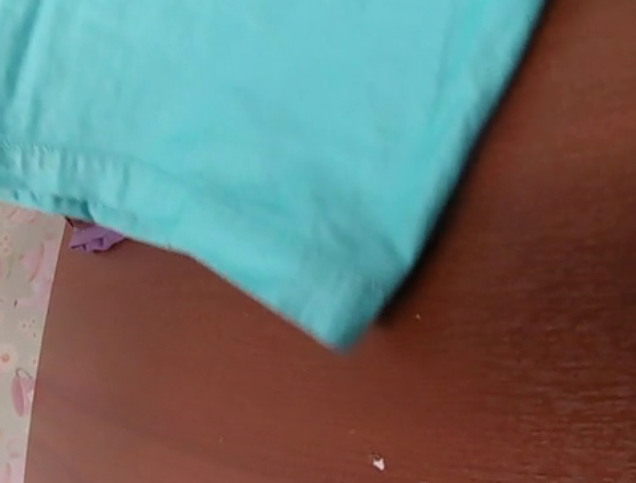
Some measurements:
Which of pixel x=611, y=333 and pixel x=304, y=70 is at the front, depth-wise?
pixel x=611, y=333

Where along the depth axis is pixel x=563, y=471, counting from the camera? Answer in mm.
132mm

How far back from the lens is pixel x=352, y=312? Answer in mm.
192mm

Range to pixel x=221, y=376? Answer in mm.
282mm

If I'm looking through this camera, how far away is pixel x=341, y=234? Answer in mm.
201mm

